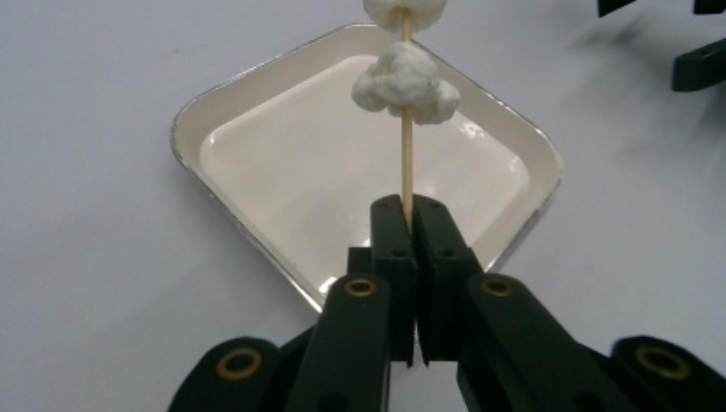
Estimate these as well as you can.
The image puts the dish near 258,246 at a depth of 145 mm.
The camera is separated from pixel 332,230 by 173 mm.
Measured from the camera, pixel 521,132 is 207 mm away.
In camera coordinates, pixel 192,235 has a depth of 163 mm.
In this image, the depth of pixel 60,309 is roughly 141 mm.
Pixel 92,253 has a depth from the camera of 153 mm.
